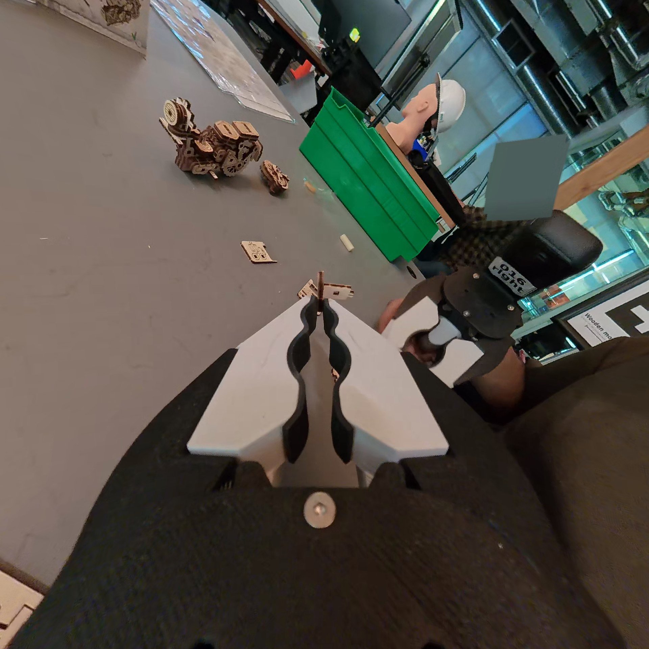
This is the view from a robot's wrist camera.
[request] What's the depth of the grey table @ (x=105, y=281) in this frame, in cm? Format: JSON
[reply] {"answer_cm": 14.1}
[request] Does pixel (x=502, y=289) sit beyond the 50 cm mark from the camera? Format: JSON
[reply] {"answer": false}
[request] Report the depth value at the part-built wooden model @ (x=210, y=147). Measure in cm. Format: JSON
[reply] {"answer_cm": 22.3}
